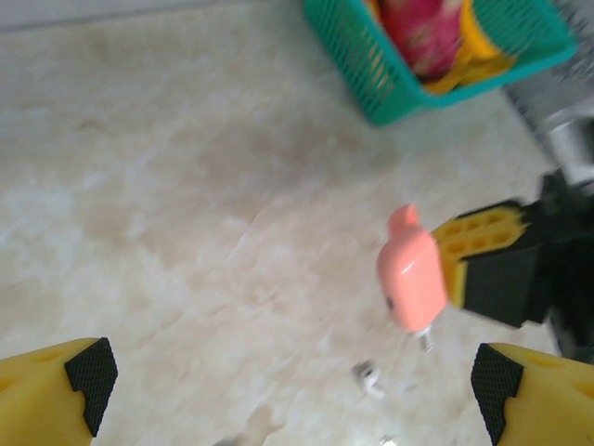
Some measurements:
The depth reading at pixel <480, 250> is 198mm.
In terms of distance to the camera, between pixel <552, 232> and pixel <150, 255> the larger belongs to pixel <150, 255>.
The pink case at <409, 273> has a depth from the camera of 179mm.
